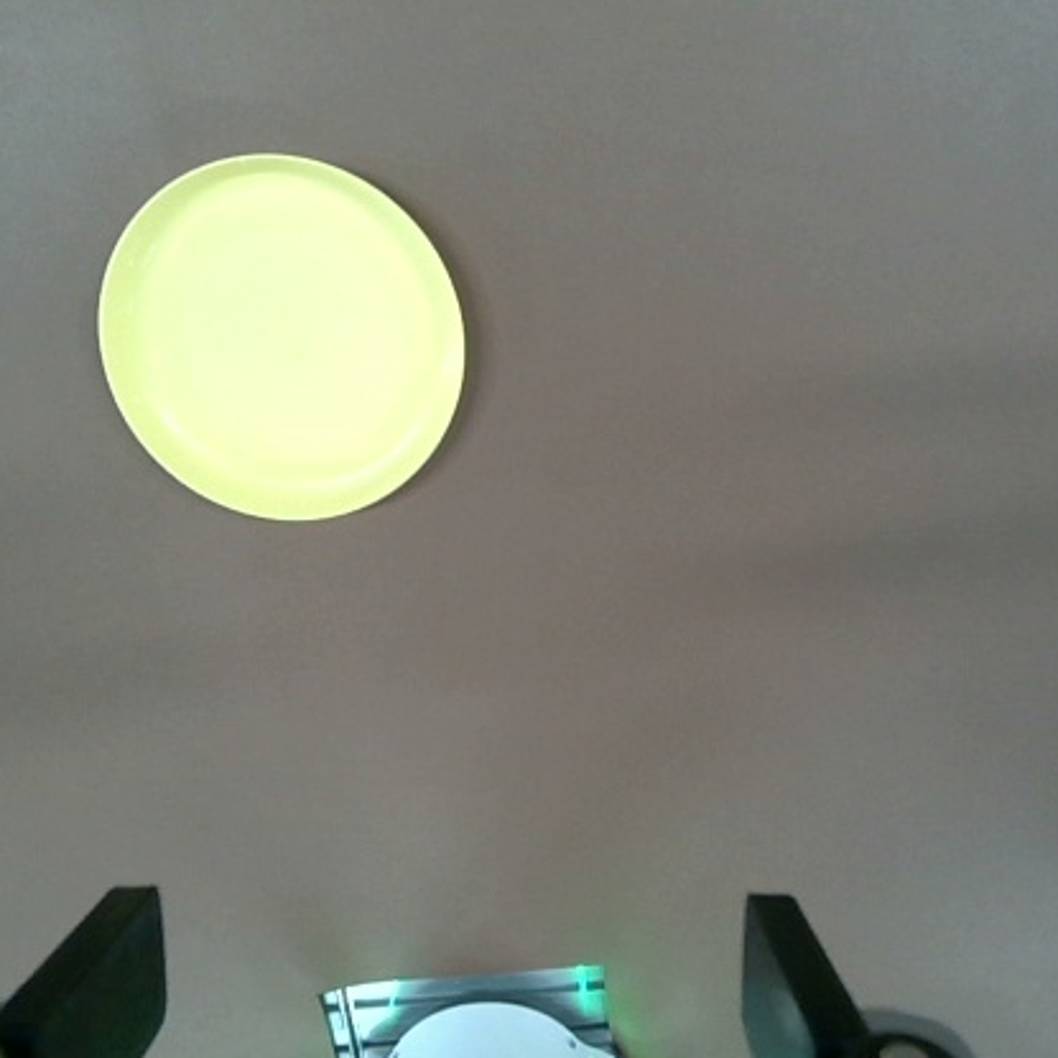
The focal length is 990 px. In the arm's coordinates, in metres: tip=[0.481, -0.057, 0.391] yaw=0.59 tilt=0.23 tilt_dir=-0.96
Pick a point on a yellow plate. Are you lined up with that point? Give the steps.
Yellow plate: at (281, 337)
Spot straight below the gripper: (496, 423)
Offset right in the image ≈ -0.110 m
Offset up in the image ≈ 0.048 m
Image right, in the arm's axes = (cos(yaw), sin(yaw)) = (cos(0.59), sin(0.59)) = (0.831, 0.556)
Image up, in the arm's axes = (-sin(yaw), cos(yaw)) = (-0.556, 0.831)
Move = offset right × image right + offset up × image up = -0.110 × (0.831, 0.556) + 0.048 × (-0.556, 0.831) = (-0.118, -0.021) m
Goal = tip + move = (0.481, -0.057) + (-0.118, -0.021) = (0.363, -0.078) m
Distance to move = √((-0.118)² + (-0.021)²) = 0.120 m
Lined up (within 0.02 m)? 0.120 ≥ 0.02, so no
